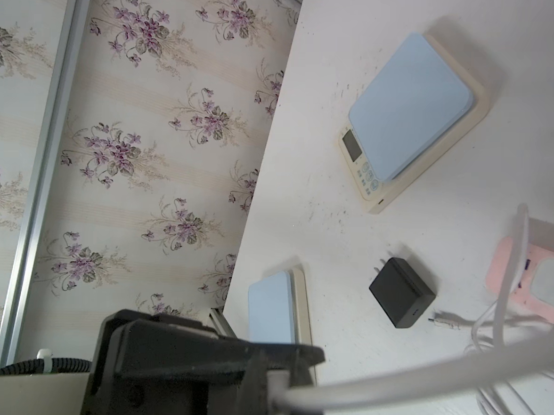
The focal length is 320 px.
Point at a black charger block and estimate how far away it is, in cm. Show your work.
Pixel: (399, 289)
Endpoints: (382, 308), (419, 276)
Span in pixels = sqrt((419 - 382)**2 + (308 - 276)**2) = 49 px
True span ~ 5.0 cm
Distance = focal length * true span / span in pixels = 320 * 5.0 / 49 = 32.7 cm
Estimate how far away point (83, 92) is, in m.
0.58
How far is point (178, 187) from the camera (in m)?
0.69
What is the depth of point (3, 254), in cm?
55.8
